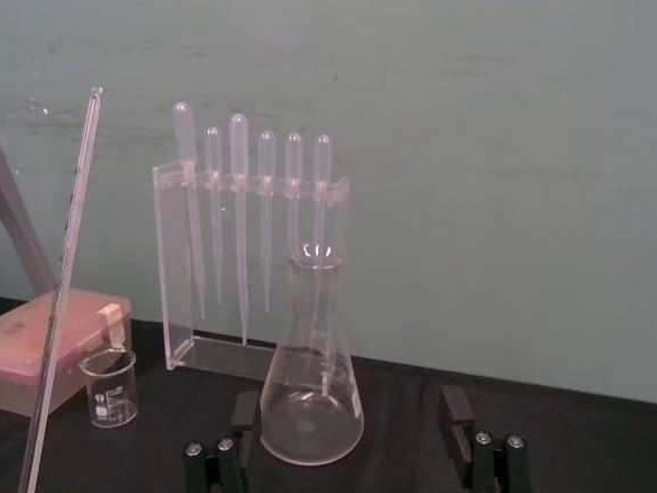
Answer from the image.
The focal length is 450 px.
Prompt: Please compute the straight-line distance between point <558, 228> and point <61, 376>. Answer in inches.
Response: It comes to 23.5 inches.

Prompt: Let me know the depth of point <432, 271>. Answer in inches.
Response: Its depth is about 26.4 inches.

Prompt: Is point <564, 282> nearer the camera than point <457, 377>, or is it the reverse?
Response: Point <457, 377> is nearer the lens.

